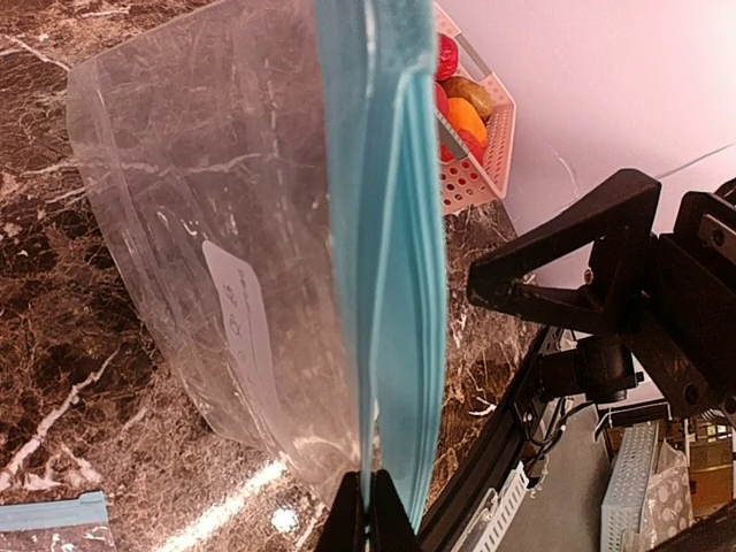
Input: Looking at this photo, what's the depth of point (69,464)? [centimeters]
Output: approx. 15.0 cm
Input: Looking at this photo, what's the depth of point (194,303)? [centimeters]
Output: approx. 22.0 cm
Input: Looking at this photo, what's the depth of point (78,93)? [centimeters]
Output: approx. 20.1 cm
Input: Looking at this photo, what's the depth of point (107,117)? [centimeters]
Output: approx. 21.3 cm
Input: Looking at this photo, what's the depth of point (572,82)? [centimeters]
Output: approx. 51.0 cm
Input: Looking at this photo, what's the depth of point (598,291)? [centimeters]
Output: approx. 13.5 cm
